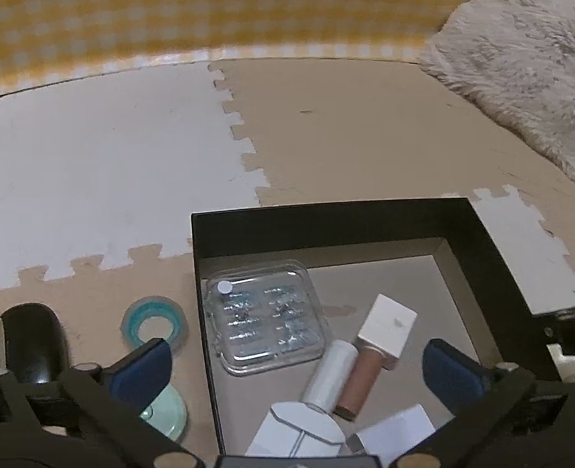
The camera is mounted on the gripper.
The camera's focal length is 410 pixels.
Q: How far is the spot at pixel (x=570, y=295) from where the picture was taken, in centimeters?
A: ~33.0cm
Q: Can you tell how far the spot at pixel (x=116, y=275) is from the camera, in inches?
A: ~11.2in
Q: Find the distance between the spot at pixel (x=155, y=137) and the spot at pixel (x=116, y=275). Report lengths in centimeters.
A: ~16.3cm
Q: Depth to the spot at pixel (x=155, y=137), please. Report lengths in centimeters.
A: ~38.7cm
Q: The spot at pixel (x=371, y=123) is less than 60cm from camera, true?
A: yes
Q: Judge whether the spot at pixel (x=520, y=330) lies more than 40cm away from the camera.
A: no
